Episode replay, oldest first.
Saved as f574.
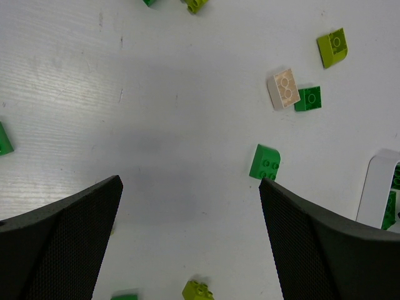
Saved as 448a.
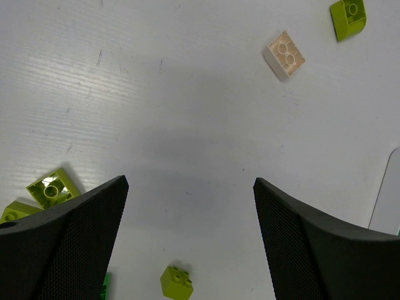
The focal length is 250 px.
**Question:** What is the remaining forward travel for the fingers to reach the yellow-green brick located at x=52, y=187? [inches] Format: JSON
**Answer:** {"estimate_in": 1.8}

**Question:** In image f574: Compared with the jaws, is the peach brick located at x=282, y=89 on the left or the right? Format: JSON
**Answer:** {"estimate": "right"}

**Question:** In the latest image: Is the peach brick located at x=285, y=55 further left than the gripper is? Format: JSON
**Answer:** {"estimate": false}

